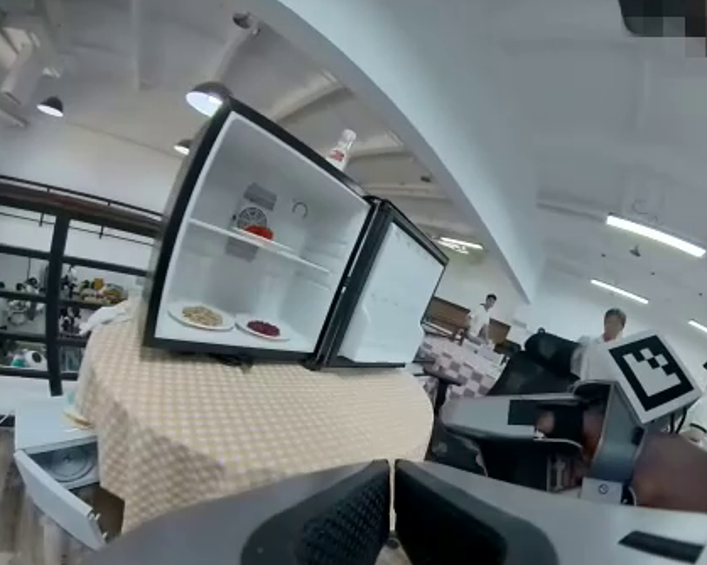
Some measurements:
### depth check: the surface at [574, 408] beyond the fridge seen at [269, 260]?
no

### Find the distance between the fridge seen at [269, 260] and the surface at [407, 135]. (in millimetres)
~1627 mm

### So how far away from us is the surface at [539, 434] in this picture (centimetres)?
~12 cm

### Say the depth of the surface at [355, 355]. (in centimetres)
~66 cm

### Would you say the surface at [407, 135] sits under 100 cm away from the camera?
no

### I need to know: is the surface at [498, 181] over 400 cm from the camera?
no

